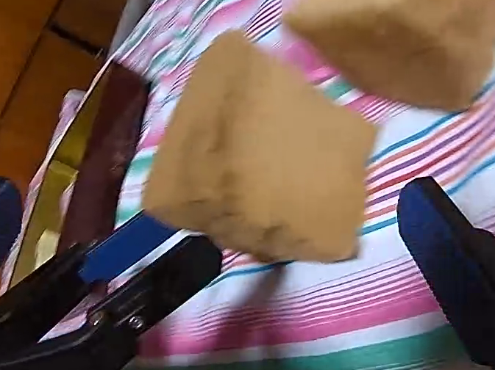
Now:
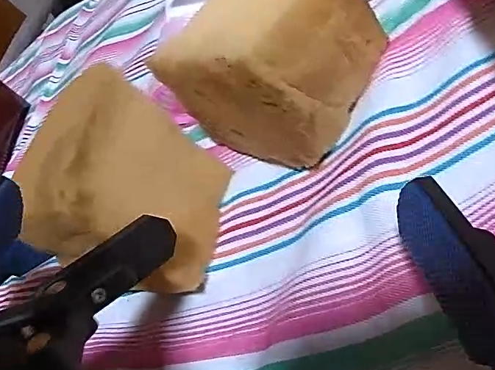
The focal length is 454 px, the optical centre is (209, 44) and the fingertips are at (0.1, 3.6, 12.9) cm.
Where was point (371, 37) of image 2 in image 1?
out of view
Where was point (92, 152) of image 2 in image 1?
[232, 128]
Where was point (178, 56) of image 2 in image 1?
[319, 12]
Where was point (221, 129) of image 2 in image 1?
[367, 82]
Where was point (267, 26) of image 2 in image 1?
out of view
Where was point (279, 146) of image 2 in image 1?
[431, 92]
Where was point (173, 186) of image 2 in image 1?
[318, 150]
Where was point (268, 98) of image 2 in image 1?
[418, 44]
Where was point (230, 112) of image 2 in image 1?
[378, 63]
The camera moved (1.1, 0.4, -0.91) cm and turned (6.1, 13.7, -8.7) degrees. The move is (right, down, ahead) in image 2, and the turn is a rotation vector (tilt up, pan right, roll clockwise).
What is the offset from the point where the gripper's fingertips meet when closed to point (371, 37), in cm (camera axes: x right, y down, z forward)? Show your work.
In image 1: out of view, so can't triangulate
Depth by eye ≈ 17.4 cm
Right of the camera ≈ 6.5 cm
Down from the camera ≈ -0.3 cm
From the fingertips = (right, down, depth) − fingertips = (6.5, -0.3, 17.4) − (0.1, 3.6, 12.9) = (6.4, -3.9, 4.5) cm
If I closed now, would that point be between the fingertips? no
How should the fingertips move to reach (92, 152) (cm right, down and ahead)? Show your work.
In image 1: (232, 128)
Lens distortion: too large to triangulate
Depth by eye ≈ 16.1 cm
Right of the camera ≈ -4.3 cm
Down from the camera ≈ 4.0 cm
From the fingertips = (right, down, depth) − fingertips = (-4.3, 4.0, 16.1) − (0.1, 3.6, 12.9) = (-4.4, 0.4, 3.2) cm
If I closed now, would that point be between the fingertips? no
